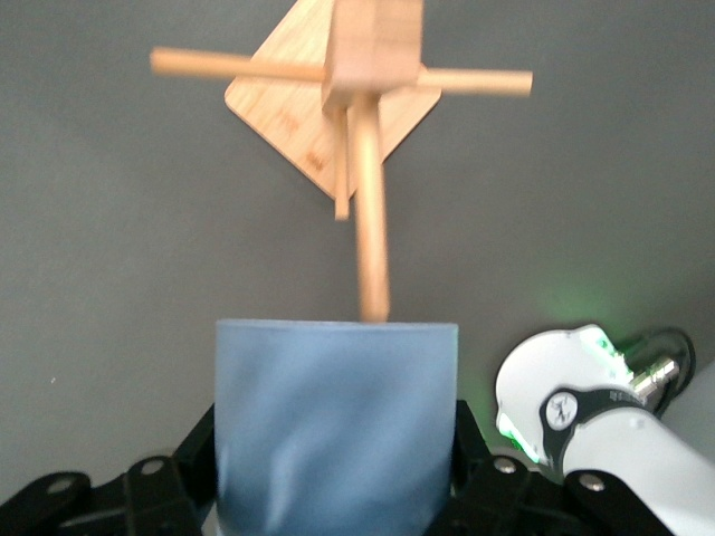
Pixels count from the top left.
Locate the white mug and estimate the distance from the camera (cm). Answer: I don't see any white mug in this image.
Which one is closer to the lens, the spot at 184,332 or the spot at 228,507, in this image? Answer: The spot at 228,507, I think.
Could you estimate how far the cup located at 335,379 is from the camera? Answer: Depth: 9.8 cm.
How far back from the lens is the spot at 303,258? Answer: The depth is 48.7 cm.
